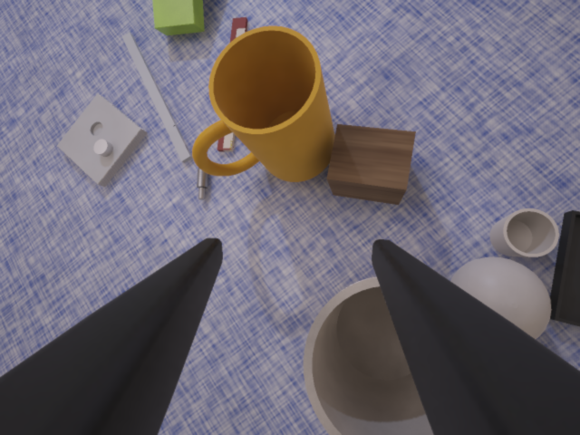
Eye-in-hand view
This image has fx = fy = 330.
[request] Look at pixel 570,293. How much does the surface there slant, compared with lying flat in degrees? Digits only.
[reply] 0
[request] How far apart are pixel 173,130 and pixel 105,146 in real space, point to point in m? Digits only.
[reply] 0.066
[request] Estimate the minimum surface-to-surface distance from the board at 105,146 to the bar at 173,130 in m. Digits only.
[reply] 0.020
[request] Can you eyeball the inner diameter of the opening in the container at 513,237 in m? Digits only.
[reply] 0.028
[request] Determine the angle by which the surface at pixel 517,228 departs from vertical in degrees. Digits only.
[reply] 90
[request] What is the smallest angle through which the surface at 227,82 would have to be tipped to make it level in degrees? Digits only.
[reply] 90
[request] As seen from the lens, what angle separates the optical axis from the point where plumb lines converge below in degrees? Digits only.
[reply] 15
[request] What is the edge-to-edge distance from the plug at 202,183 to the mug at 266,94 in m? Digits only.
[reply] 0.035
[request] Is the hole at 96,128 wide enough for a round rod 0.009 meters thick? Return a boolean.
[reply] true
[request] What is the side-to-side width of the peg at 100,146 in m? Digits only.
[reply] 0.015
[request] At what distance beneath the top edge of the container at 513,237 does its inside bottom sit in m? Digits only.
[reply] 0.026
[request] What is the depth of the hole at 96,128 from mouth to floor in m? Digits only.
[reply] 0.004
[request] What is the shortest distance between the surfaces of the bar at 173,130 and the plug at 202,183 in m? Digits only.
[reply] 0.013
